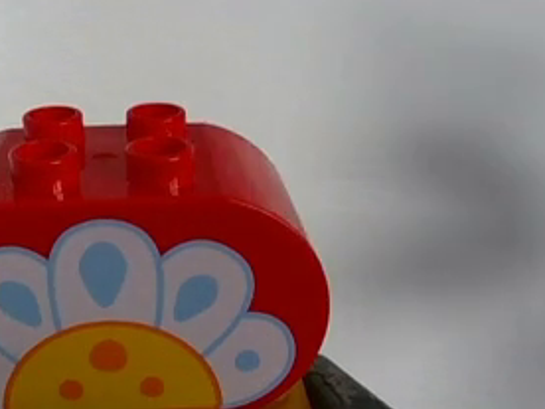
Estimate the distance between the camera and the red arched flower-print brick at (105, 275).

about 4.1 in

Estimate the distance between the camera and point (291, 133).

about 12.9 in

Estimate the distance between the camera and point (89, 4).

about 10.1 in

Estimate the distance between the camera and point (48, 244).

about 4.0 in

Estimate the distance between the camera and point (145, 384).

about 4.4 in

